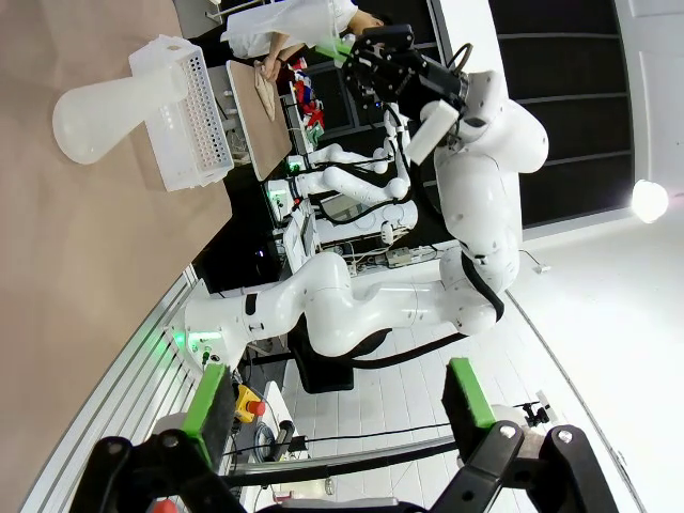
Query: Let me know whether the surface at x=593, y=385 is farther from the camera than 2000 millimeters.
Result: yes
Query: How far back from the lens is the surface at x=307, y=407? Give it in mm. No need to be exact.
Result: Around 3051 millimeters.
Query: From this vantage point, how far off is the surface at x=201, y=152? Give it in mm. No need to be exact.
Result: 793 millimeters, roughly.
Query: The surface at x=509, y=134 — depth? Give it in mm. No need to be exact.
Result: I'd estimate 465 millimeters.
